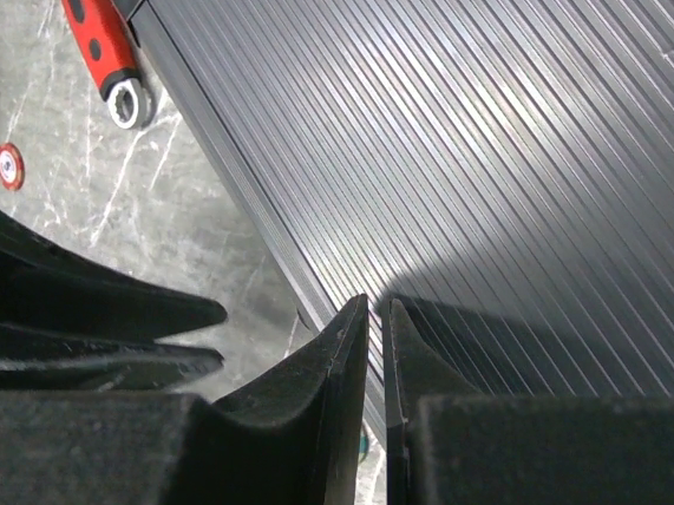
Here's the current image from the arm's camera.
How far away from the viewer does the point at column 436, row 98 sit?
It's roughly 13.4 centimeters from the lens.

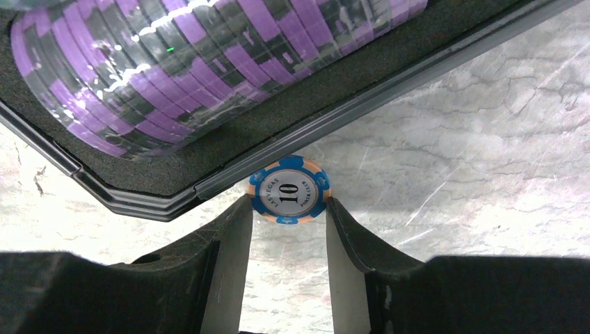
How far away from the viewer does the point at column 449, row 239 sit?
It's roughly 16.5 centimeters from the lens.

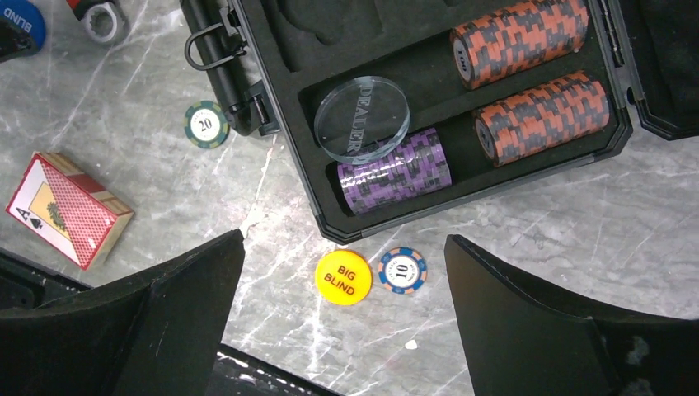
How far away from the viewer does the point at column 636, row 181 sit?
It's roughly 27.0 centimeters from the lens.

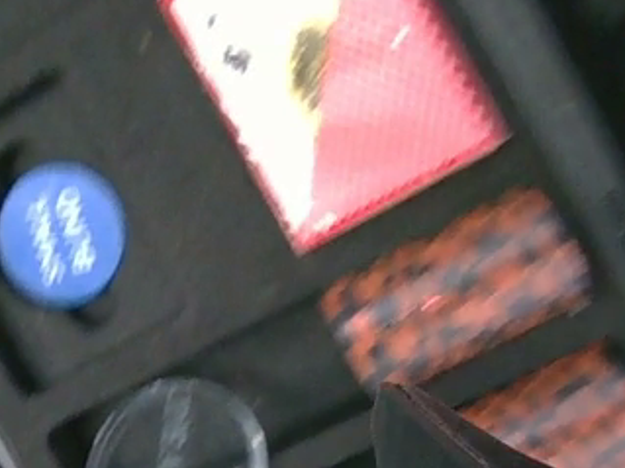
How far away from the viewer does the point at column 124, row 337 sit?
It's roughly 28.2 centimeters from the lens.

